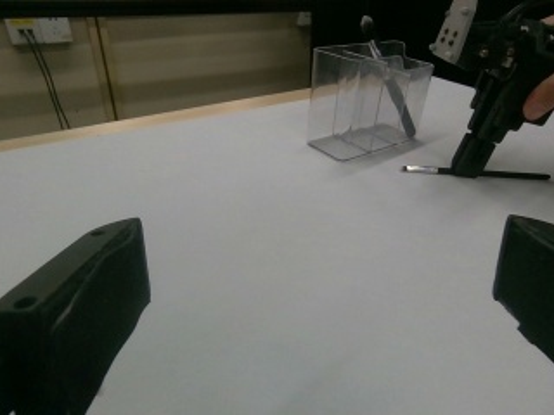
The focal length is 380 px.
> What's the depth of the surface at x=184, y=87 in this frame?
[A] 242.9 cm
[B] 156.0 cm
B
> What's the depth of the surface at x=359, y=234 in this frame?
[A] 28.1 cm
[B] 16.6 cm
A
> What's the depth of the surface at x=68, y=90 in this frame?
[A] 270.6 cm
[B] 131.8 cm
B
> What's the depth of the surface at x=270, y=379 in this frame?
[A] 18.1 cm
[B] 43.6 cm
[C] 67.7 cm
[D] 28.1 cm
A
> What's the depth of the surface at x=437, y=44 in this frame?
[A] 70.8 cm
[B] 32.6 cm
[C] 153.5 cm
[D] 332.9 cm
B
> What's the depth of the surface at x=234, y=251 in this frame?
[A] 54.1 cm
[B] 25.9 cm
B
